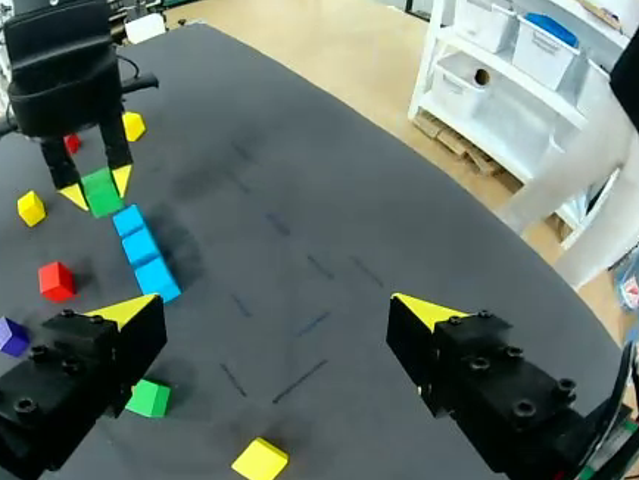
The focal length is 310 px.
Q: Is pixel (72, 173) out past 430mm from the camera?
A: No
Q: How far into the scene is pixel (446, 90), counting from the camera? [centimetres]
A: 130.3cm
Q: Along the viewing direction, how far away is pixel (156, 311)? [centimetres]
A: 10.1cm
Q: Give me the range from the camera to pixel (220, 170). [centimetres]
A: 36.5cm
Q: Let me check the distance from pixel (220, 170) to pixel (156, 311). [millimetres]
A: 294mm
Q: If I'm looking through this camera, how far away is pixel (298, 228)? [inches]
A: 12.9in
